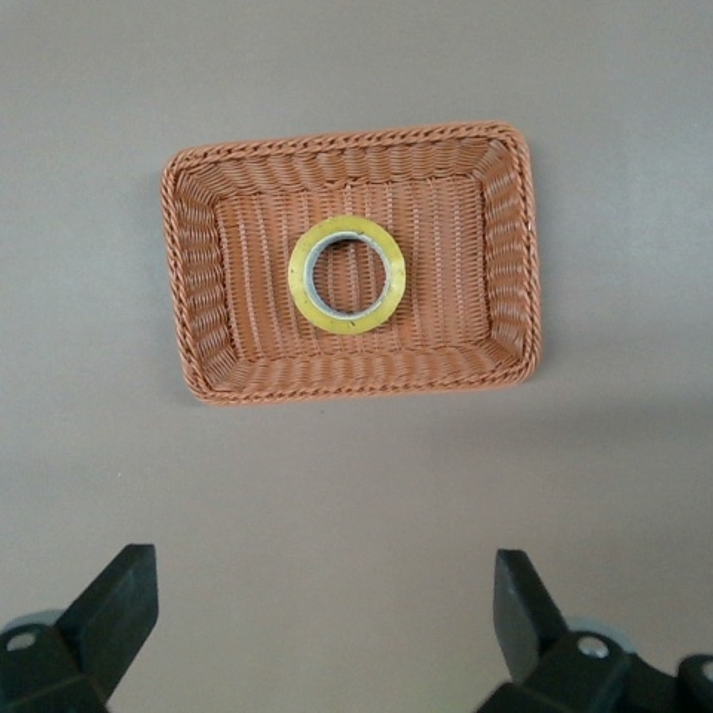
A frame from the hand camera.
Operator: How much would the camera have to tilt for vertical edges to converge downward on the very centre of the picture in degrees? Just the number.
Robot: 7
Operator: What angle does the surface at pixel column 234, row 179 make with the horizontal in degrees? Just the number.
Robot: 64
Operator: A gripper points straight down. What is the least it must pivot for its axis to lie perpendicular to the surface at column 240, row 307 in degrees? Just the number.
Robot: 1
